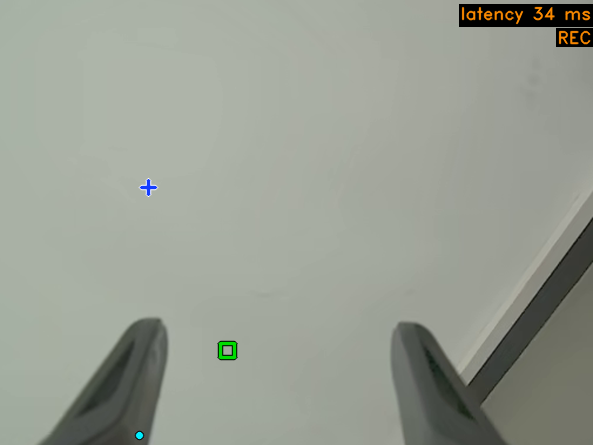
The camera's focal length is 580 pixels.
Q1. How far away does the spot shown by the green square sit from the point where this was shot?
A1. 76.6 centimetres.

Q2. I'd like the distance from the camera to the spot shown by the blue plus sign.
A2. 66.5 centimetres.

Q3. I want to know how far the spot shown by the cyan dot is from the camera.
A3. 8.5 centimetres.

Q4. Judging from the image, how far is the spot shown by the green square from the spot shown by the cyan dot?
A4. 69.9 centimetres.

